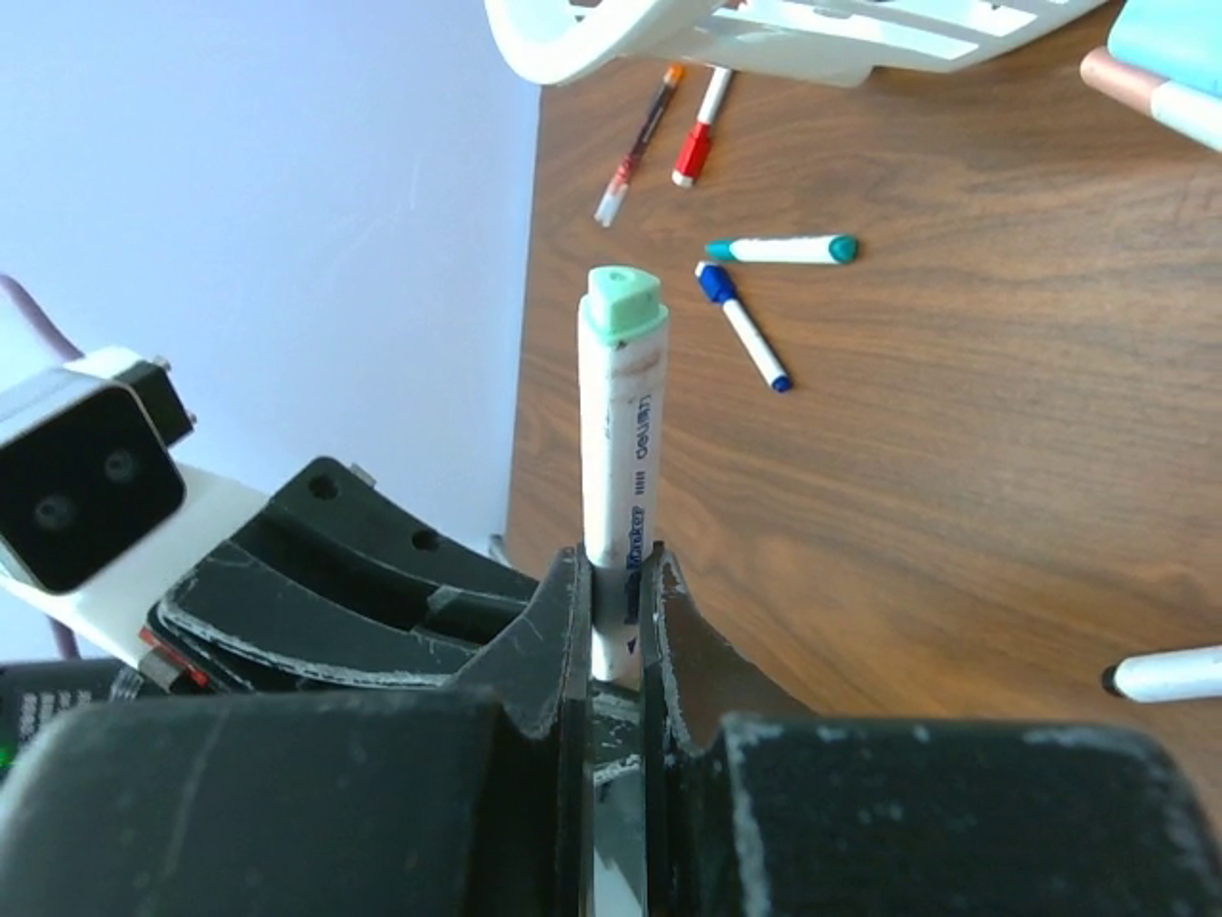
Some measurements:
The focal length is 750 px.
### Looking at the picture, what's the actual width of the white marker located at (621, 314), in inches?
0.5 inches.

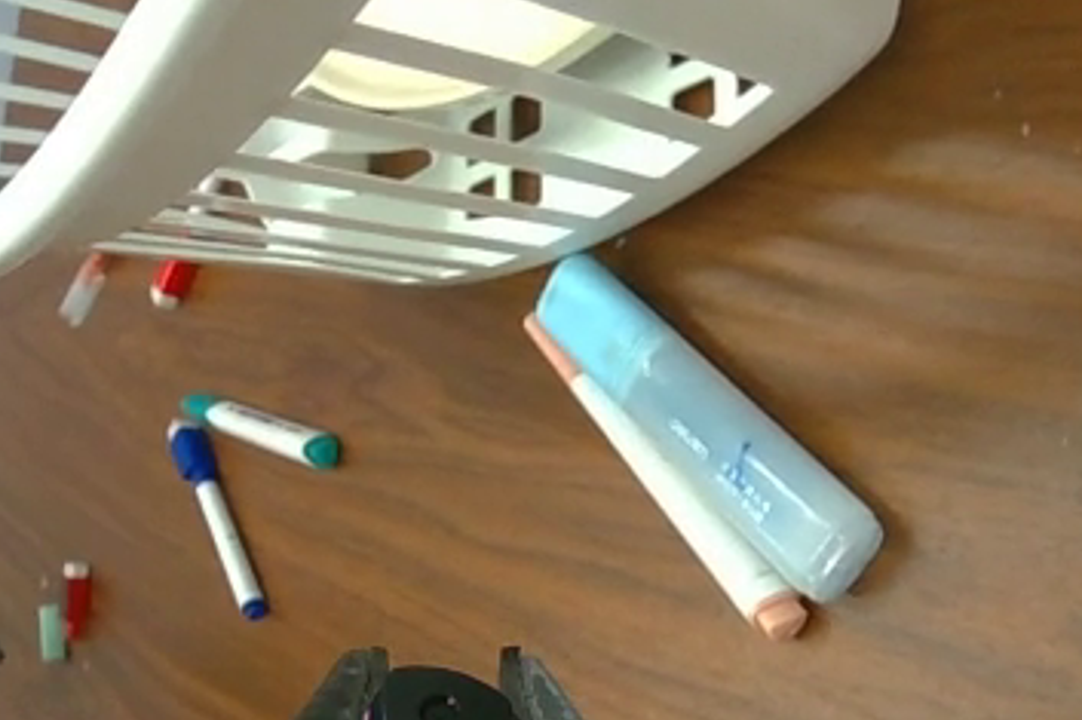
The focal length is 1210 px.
### Looking at the picture, what's the actual width of the blue cap located at (596, 320)?
A. 0.9 inches B. 1.6 inches C. 2.8 inches D. 5.0 inches
A.

